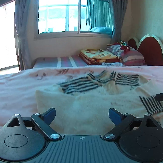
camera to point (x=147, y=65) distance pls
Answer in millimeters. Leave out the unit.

1337

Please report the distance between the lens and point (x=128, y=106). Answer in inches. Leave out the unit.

7.8

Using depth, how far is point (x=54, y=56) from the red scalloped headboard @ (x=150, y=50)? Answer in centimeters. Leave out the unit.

178.3

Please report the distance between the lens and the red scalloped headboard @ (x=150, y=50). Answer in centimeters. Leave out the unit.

127.8

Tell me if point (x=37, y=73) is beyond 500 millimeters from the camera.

no

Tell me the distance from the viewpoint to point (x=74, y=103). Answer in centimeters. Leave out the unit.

20.7

